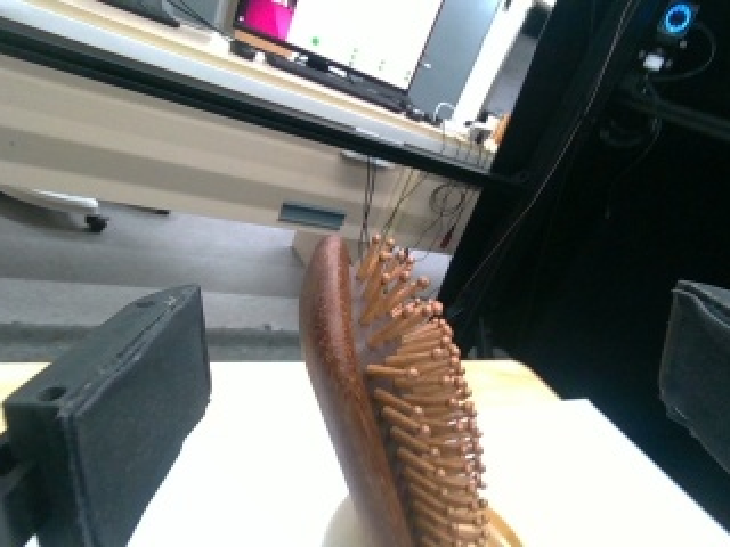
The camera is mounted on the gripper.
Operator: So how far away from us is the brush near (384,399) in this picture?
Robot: 0.12 metres.
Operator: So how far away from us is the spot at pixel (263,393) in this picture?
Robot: 0.40 metres.
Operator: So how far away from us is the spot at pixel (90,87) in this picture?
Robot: 1.11 metres.
